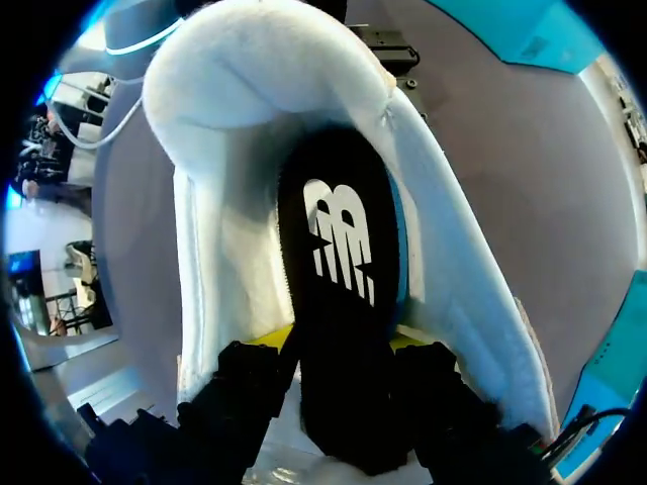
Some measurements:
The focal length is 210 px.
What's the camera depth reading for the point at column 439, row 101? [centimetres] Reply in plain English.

From the lens, the point at column 439, row 101 is about 11.9 cm away.

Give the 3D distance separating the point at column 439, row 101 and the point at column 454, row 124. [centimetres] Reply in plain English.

Going straight from the point at column 439, row 101 to the point at column 454, row 124 covers 2.2 cm.

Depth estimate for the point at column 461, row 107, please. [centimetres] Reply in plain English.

Relative to the camera, the point at column 461, row 107 sits at a depth of 11.7 cm.

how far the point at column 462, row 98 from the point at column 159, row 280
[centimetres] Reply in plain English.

Measured point to point, the point at column 462, row 98 and the point at column 159, row 280 are 31.6 cm apart.

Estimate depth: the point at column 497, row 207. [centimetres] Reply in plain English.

From the lens, the point at column 497, row 207 is about 11.8 cm away.

